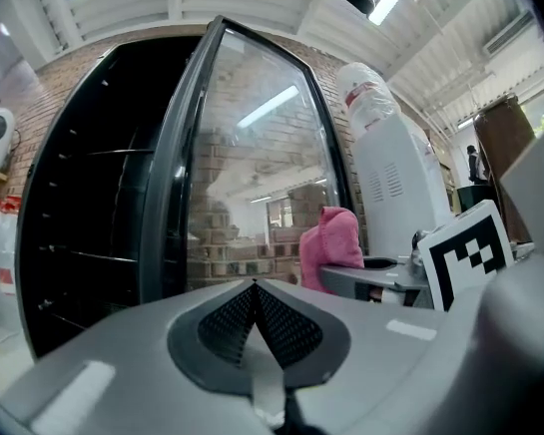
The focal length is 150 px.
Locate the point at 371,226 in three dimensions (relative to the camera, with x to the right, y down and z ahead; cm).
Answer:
(40.5, 4.2, 56.1)

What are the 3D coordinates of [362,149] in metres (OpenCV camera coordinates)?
(0.401, -0.289, 0.572)

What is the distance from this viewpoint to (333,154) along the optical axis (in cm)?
34.4

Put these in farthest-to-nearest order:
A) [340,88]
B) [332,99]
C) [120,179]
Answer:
[332,99] → [340,88] → [120,179]

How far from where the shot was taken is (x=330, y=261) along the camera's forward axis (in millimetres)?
174

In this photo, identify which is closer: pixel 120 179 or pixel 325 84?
pixel 120 179

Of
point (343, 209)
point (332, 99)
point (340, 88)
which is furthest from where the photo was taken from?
point (332, 99)

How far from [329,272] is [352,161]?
91.1cm

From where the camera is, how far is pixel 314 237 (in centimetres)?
19.2

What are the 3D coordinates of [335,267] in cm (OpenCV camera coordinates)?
(7.4, 5.8, 16.6)

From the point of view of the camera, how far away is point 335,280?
0.155m

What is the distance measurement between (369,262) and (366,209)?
49.1 cm

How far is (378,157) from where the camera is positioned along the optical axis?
0.510 metres

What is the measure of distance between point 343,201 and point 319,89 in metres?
0.376

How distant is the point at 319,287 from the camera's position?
183mm

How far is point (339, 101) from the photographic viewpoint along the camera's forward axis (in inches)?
37.75

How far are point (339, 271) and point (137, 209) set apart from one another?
0.580 metres

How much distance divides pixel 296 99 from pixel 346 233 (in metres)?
0.416

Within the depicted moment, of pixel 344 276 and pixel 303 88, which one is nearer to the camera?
pixel 344 276

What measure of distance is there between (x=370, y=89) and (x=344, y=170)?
1.930 feet

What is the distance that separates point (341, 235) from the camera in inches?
6.66

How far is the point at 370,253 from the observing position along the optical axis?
0.558m

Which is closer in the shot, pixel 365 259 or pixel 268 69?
pixel 365 259
